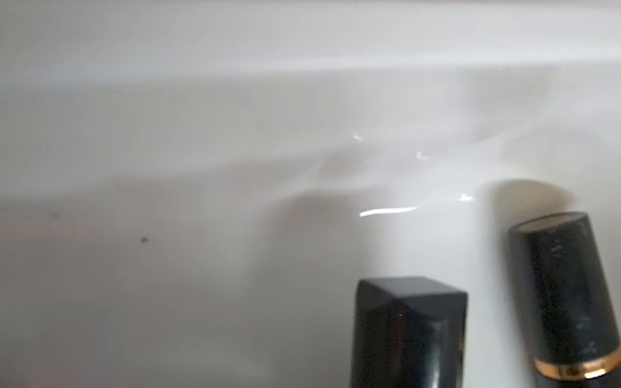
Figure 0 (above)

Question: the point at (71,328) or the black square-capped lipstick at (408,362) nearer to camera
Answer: the black square-capped lipstick at (408,362)

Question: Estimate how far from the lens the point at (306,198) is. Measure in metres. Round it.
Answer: approximately 0.10 metres

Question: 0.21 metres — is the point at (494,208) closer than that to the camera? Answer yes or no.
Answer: yes

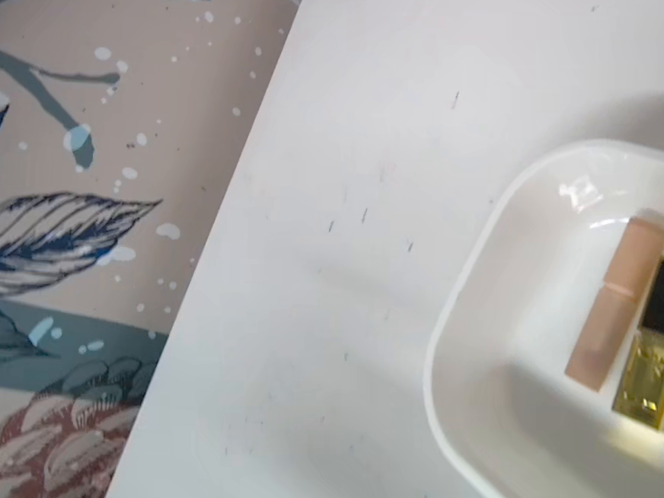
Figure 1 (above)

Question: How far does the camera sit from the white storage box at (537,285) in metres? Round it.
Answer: approximately 0.29 metres

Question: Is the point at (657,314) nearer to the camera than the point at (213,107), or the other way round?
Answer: the point at (657,314)

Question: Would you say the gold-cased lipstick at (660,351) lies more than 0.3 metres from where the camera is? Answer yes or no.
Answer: no

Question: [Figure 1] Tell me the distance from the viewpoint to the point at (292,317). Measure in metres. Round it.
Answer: approximately 0.45 metres

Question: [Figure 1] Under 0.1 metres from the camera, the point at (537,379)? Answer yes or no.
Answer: no

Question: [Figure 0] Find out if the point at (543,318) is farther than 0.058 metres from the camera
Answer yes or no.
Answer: yes

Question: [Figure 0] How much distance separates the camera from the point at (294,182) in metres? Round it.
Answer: approximately 0.10 metres

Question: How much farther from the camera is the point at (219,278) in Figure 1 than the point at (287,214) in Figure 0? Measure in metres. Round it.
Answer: 0.46 metres

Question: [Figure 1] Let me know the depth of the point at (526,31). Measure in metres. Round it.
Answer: approximately 0.36 metres

